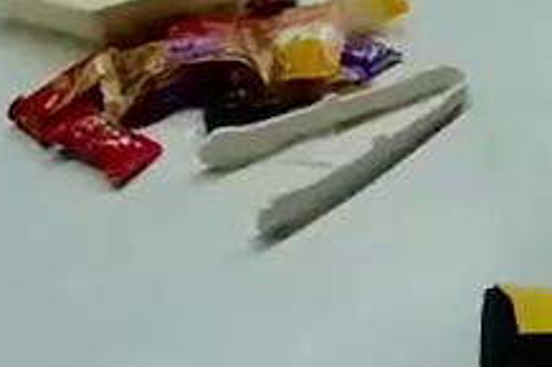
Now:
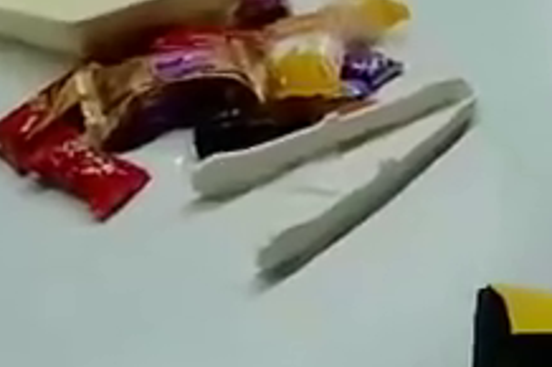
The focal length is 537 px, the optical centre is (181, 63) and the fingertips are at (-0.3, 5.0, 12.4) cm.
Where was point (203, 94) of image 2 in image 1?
[212, 76]
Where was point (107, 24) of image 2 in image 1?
[126, 12]
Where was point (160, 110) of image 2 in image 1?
[173, 89]
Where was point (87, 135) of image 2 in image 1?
[105, 111]
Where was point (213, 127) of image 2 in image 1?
[222, 107]
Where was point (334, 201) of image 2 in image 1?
[331, 171]
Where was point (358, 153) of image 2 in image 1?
[355, 131]
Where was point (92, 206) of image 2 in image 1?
[108, 175]
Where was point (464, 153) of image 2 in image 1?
[456, 133]
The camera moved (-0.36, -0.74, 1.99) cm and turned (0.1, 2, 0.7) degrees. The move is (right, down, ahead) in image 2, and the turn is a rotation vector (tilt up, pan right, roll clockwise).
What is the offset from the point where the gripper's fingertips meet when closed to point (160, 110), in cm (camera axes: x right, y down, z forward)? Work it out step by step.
In image 1: (173, 89)
Lens distortion: small
Corrected for the turn = (173, 89) rotated by (-0.1, -2, -0.7) degrees = (155, 90)
Shift in y = 90 - 110 = -20 px
Pixels from centre = 90 - 63 = 27 px
Depth = (focal length * move down - pixels from centre * move ahead) / shift = (537 * (-0.74) - 27 * 1.99) / (-20) = (-397.38 - 53.73) / (-20) = -451.11 / (-20) = 22.6 cm
Right of the camera = (x - centre x) * depth / focal length = (160 - 181) * 22.6 / 537 = -0.9 cm
Down from the camera = (y - centre y) * depth / focal length = (110 - 63) * 22.6 / 537 = 2.0 cm
From the fingertips = (right, down, depth) - fingertips = (-0.9, 2.0, 22.6) - (-0.3, 5.0, 12.4) = (-0.6, -3.0, 10.2) cm
Between the fingers? no
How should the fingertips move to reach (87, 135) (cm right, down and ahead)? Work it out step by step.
In image 1: (105, 111)
Lens distortion: small
Corrected for the turn = (105, 111) rotated by (-0.1, -2, -0.7) degrees = (86, 113)
Shift in y = 113 - 135 = -22 px
Pixels from centre = 113 - 63 = 50 px
Depth = (focal length * move down - pixels from centre * move ahead) / shift = (537 * (-0.74) - 50 * 1.99) / (-22) = (-397.38 - 99.5) / (-22) = -496.88 / (-22) = 22.6 cm
Right of the camera = (x - centre x) * depth / focal length = (87 - 181) * 22.6 / 537 = -4.0 cm
Down from the camera = (y - centre y) * depth / focal length = (135 - 63) * 22.6 / 537 = 3.0 cm
From the fingertips = (right, down, depth) - fingertips = (-4.0, 3.0, 22.6) - (-0.3, 5.0, 12.4) = (-3.7, -2.0, 10.2) cm
Between the fingers? no
